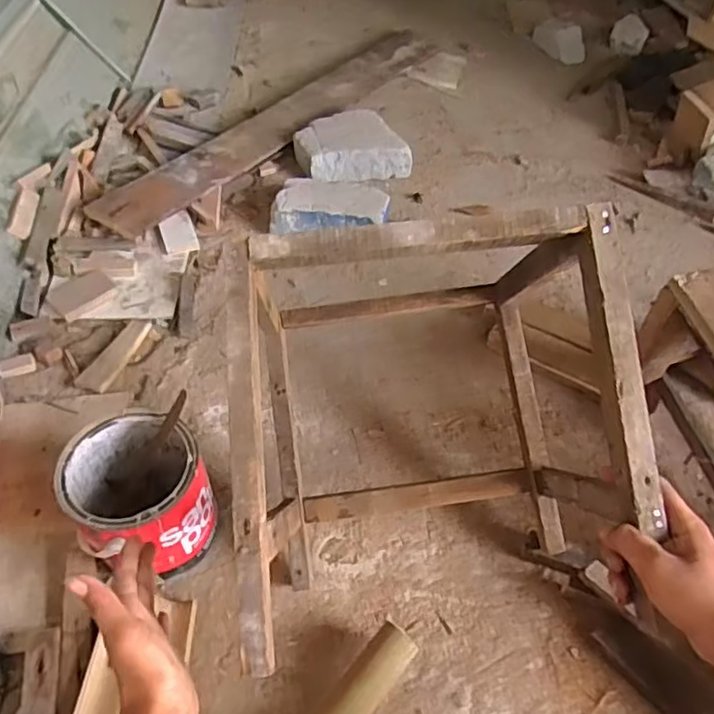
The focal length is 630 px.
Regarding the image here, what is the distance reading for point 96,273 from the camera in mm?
1074

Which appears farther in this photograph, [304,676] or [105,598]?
[304,676]

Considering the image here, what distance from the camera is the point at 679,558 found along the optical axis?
1.474ft

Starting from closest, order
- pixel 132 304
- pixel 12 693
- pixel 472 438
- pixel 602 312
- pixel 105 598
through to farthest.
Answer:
pixel 105 598 → pixel 602 312 → pixel 12 693 → pixel 472 438 → pixel 132 304

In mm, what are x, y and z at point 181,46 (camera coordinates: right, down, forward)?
(-445, -787, 1590)

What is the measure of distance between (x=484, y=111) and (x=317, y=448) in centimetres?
99.4

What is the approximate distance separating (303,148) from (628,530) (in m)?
1.04

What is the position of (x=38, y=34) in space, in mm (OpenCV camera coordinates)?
(-659, -668, 1298)

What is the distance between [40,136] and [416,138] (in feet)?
2.49

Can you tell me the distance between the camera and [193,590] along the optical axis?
755 mm

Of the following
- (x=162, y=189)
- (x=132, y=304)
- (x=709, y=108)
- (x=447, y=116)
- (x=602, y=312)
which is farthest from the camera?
(x=447, y=116)

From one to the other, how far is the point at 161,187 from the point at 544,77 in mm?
1021

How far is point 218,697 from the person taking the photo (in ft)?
2.22

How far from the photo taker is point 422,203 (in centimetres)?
124.6

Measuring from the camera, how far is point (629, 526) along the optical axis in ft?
1.55

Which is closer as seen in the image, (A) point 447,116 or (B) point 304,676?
(B) point 304,676

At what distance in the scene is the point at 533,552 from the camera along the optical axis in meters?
0.78

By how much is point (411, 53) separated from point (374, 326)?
3.093ft

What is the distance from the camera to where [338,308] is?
2.565 ft

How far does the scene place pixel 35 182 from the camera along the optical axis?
112.1 cm

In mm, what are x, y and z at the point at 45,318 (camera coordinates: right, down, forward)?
(-500, -61, 1008)

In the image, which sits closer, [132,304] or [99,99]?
[132,304]

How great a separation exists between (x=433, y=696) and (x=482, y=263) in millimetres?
728
